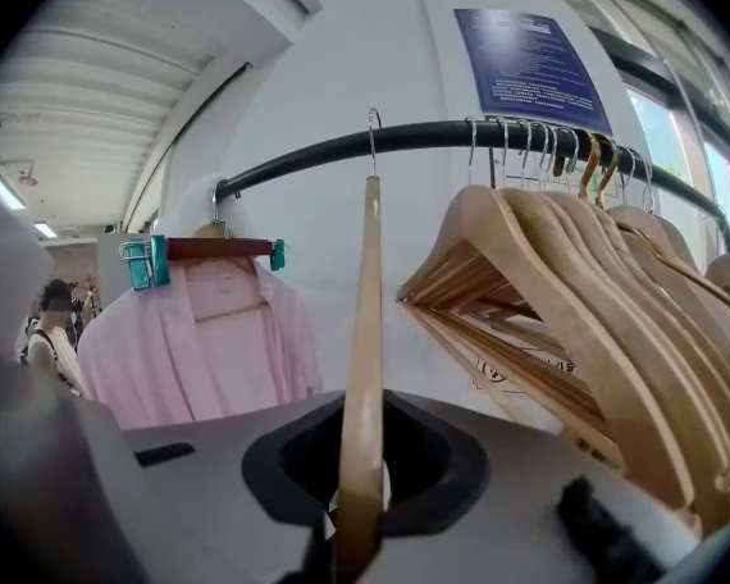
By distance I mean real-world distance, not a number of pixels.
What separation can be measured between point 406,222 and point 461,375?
1.152ft

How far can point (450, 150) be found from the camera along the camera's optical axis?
0.32 meters

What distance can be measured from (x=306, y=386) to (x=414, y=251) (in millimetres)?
418

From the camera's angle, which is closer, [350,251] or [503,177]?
[503,177]

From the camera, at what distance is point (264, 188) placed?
509 millimetres

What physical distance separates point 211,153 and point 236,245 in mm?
828

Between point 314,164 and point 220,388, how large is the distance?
1.154 ft

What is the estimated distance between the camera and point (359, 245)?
1.390 feet

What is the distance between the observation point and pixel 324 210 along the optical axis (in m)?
0.45

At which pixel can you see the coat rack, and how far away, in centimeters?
[424,132], 13.7 centimeters

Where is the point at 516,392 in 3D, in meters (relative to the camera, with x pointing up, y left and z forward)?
(-0.221, -0.334, 0.330)

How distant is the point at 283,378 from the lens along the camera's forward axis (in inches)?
15.49

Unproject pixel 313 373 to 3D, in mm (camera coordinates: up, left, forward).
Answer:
(-215, 138, 480)

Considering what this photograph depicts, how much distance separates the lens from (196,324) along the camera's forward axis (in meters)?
0.24

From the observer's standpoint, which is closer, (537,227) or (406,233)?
(537,227)

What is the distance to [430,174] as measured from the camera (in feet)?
1.14

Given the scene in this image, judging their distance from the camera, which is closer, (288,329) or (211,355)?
(211,355)

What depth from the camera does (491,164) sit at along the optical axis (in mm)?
280
